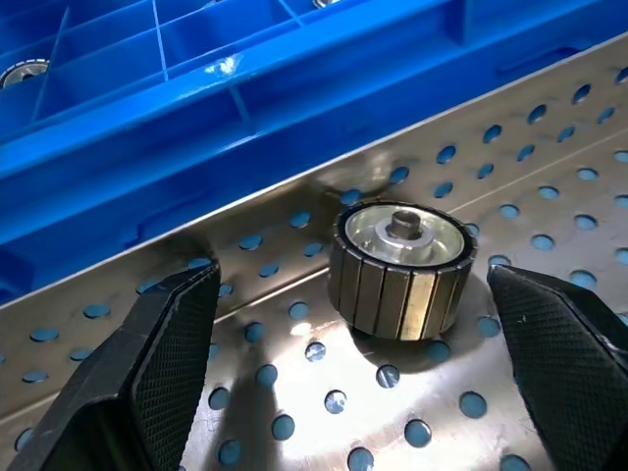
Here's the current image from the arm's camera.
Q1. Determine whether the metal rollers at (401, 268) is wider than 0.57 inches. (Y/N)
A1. Y

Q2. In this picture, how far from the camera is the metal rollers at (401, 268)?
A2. 0.085 meters

